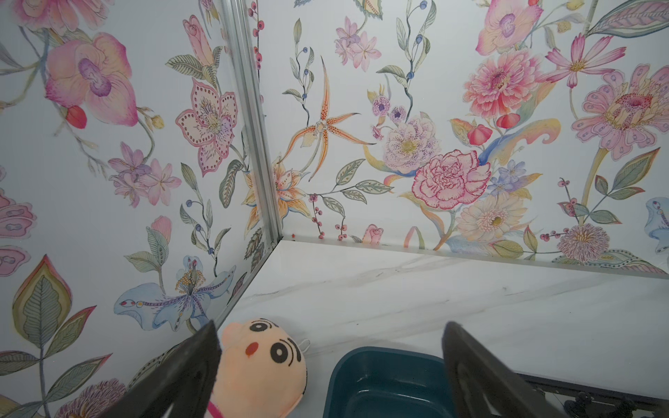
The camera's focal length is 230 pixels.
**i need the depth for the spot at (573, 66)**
407 millimeters.

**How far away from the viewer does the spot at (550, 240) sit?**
527 millimeters.

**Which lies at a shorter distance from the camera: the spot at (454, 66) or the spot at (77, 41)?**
The spot at (77, 41).

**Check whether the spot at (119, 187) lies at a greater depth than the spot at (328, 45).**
No.

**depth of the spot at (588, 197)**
481 millimeters.

